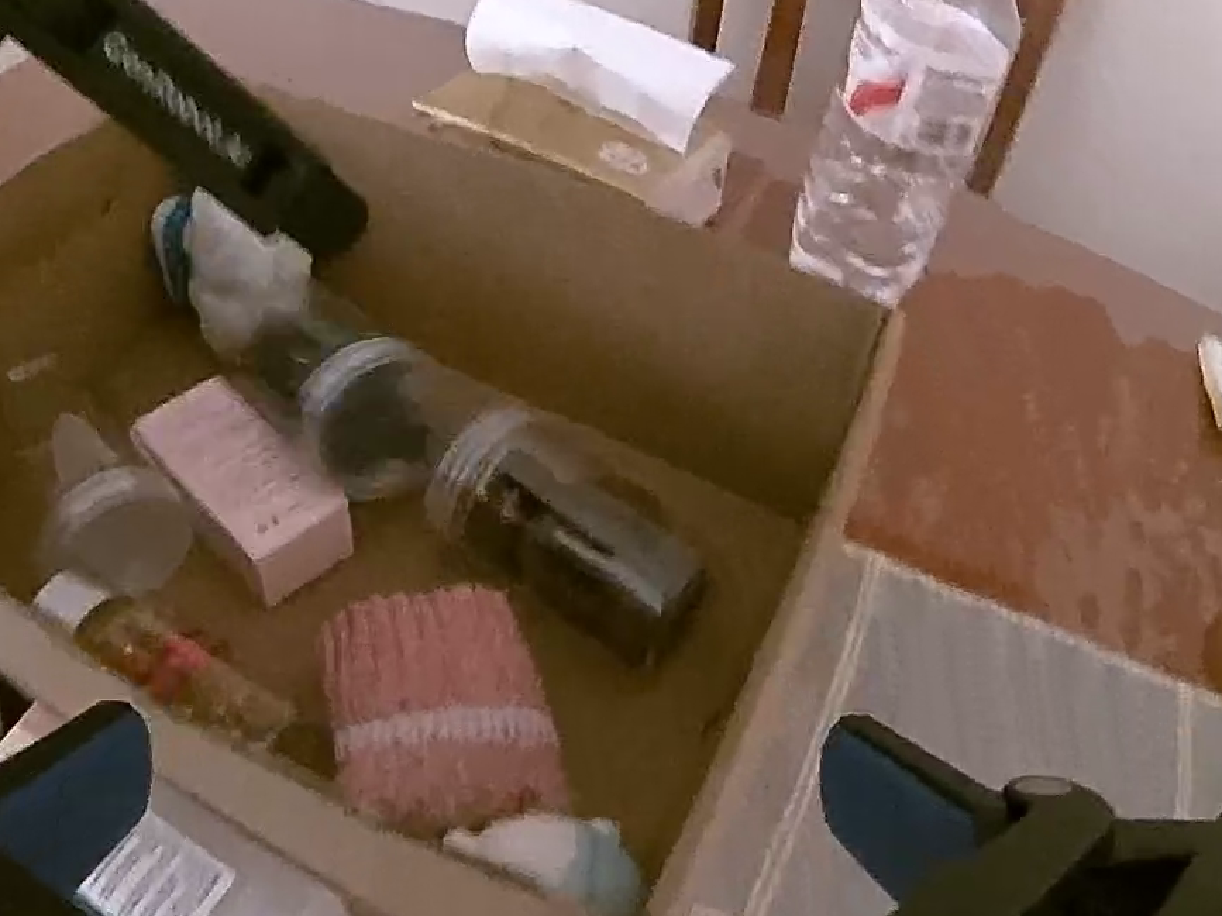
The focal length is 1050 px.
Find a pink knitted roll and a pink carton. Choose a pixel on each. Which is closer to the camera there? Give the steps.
Pink knitted roll: at (441, 695), depth ≈ 29.3 cm
Pink carton: at (244, 484), depth ≈ 34.5 cm
Depths: 29.3 < 34.5
Closer to the camera: pink knitted roll
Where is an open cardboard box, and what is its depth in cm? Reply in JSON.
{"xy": [822, 413], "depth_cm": 34.5}
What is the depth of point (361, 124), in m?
0.362
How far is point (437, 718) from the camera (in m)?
0.287
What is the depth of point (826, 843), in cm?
30.1
